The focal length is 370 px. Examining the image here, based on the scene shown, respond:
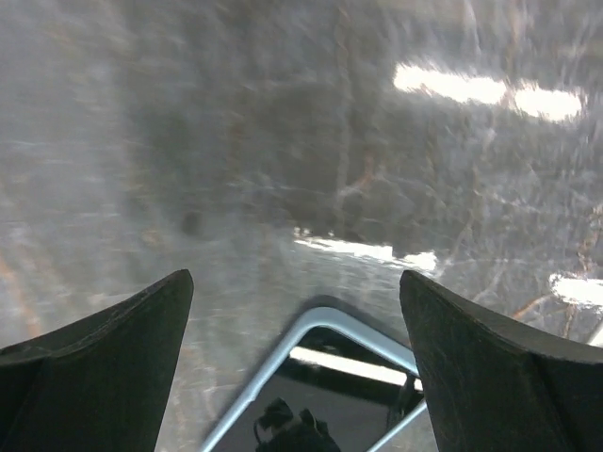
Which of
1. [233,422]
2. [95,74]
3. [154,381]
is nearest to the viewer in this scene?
[154,381]

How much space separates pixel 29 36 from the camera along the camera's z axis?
0.468 ft

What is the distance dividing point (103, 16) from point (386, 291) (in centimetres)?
16.1

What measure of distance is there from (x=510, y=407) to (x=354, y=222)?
3.75 inches

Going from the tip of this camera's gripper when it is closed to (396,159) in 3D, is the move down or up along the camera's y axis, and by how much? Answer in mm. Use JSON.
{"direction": "up", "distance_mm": 47}

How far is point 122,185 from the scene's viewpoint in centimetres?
16.4

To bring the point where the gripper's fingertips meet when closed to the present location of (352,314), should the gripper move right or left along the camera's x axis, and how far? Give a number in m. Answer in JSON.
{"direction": "right", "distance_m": 0.028}

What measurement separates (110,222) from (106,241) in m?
0.011

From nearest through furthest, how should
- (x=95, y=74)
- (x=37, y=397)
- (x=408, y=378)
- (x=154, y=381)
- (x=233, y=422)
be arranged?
(x=37, y=397)
(x=154, y=381)
(x=95, y=74)
(x=408, y=378)
(x=233, y=422)

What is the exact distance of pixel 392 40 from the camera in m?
0.128

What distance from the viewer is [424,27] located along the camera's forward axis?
0.126 metres

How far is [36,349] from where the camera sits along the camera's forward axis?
74mm

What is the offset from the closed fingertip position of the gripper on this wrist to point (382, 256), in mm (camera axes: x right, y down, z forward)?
(39, -8, 14)

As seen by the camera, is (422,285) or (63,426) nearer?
(63,426)

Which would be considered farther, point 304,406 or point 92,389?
point 304,406

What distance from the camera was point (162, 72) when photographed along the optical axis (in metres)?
0.142

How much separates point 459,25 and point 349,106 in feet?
0.148

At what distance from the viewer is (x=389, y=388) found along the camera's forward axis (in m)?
0.181

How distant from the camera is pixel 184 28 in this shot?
135 mm

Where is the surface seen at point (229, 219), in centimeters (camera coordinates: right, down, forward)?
(-3.1, -0.3, 16.5)

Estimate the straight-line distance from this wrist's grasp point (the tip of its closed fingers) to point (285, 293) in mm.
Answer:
31

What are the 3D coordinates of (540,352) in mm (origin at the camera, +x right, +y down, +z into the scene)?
(45, 23, 67)

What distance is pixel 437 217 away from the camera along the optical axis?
0.501 feet

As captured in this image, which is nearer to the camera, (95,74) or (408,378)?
(95,74)

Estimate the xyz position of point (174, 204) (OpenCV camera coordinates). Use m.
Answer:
(-0.056, -0.010, 0.165)

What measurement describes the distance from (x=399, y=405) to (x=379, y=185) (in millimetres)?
113

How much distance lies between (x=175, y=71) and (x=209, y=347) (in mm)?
137
